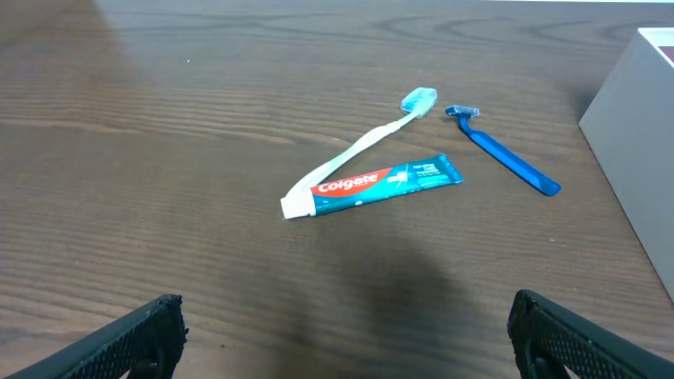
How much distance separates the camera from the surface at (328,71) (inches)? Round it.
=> 16 inches
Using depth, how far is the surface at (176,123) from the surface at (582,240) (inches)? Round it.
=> 15 inches
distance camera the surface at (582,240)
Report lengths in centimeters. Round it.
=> 24 centimeters
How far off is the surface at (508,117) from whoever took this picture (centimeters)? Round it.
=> 34 centimeters
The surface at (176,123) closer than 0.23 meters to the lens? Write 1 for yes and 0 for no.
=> 0
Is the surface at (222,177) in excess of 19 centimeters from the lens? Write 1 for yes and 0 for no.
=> 1
